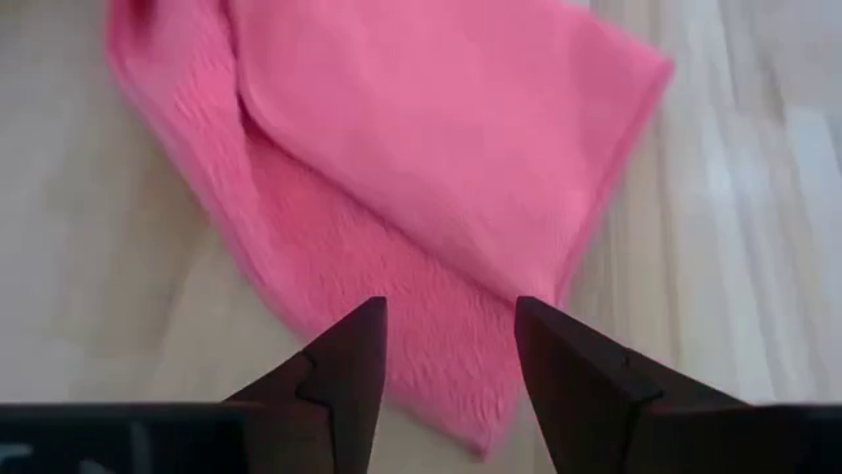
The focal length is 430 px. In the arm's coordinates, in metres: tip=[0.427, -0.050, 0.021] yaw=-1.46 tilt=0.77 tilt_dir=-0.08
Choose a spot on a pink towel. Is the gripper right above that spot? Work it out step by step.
Pink towel: pixel (399, 136)
Going straight down, the gripper lands at: (442, 327)
Gap right in the picture ≈ -0.015 m
Gap up in the picture ≈ 0.063 m
Picture right, in the arm's axes = (cos(yaw), sin(yaw)) = (cos(-1.46), sin(-1.46)) = (0.111, -0.994)
Picture up, in the arm's axes = (-sin(yaw), cos(yaw)) = (0.994, 0.111)
Move = gap right × picture right + gap up × picture up = -0.015 × (0.111, -0.994) + 0.063 × (0.994, 0.111) = (0.061, 0.022) m
Target = tip + move = (0.427, -0.050) + (0.061, 0.022) = (0.488, -0.028) m
Length of the move = √(0.061² + 0.022²) = 0.065 m
Lined up (within 0.02 m)? 0.065 ≥ 0.02, so no
